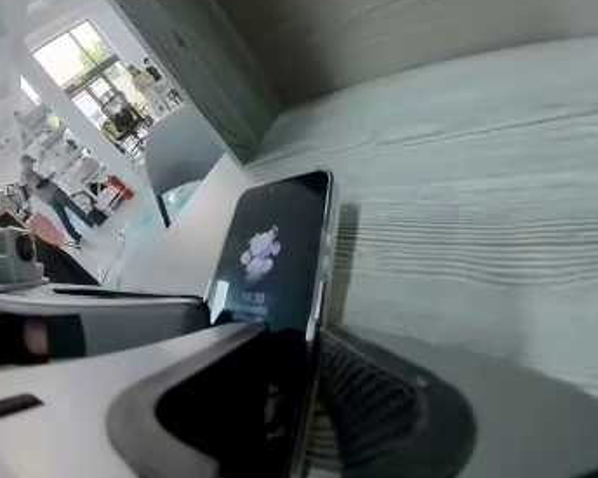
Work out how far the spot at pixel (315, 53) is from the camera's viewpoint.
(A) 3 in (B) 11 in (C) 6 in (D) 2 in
B
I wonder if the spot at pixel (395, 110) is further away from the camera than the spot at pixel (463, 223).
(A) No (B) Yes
B
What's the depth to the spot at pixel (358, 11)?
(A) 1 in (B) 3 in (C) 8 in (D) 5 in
C
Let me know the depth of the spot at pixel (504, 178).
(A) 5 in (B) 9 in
A
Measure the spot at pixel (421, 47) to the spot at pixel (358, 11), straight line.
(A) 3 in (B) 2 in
A
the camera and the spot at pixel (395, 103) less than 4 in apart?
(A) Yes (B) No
B
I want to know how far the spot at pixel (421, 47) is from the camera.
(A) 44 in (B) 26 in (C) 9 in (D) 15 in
C
